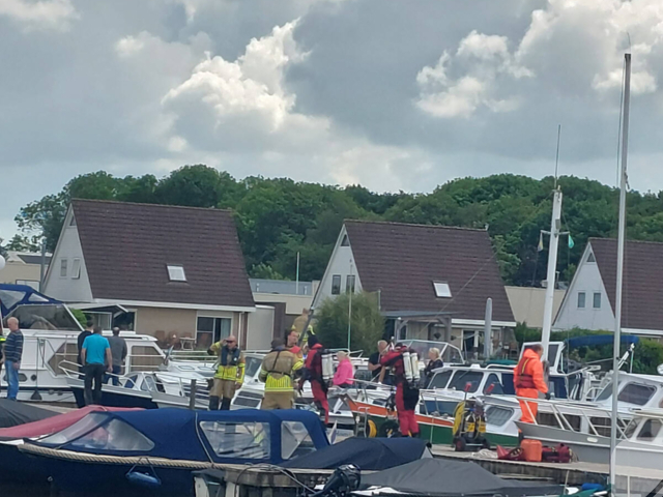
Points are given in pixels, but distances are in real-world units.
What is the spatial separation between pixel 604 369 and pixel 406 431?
23934 millimetres

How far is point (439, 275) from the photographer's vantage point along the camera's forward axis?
66.5m

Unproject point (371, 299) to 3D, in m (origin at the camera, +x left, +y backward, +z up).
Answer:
(-1.48, -57.98, -1.91)

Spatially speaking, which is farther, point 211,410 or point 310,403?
point 310,403

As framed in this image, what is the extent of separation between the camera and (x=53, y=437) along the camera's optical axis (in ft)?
79.6

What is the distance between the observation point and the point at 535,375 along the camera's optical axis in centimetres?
2778

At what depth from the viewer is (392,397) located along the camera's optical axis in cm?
2863

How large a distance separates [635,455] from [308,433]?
5576mm

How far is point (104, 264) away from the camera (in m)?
60.5

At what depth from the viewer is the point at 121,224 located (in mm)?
62464

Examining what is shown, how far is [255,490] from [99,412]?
10.3 feet

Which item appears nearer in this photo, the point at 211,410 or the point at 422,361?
the point at 211,410

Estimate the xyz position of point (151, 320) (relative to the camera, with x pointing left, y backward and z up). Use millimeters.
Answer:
(6921, -59934, -2773)

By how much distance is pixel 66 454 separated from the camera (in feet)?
77.1

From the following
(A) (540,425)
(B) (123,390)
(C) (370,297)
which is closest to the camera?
(A) (540,425)

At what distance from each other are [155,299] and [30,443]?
3578 cm

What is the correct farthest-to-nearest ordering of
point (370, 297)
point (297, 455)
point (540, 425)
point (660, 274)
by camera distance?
point (660, 274)
point (370, 297)
point (540, 425)
point (297, 455)

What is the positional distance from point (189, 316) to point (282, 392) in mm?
34626

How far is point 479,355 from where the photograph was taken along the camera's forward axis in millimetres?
61509

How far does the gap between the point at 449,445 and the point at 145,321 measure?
3307cm

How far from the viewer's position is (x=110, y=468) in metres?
23.7

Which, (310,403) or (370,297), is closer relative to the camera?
(310,403)

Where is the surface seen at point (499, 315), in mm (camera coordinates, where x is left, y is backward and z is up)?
(-6921, -64117, -2748)
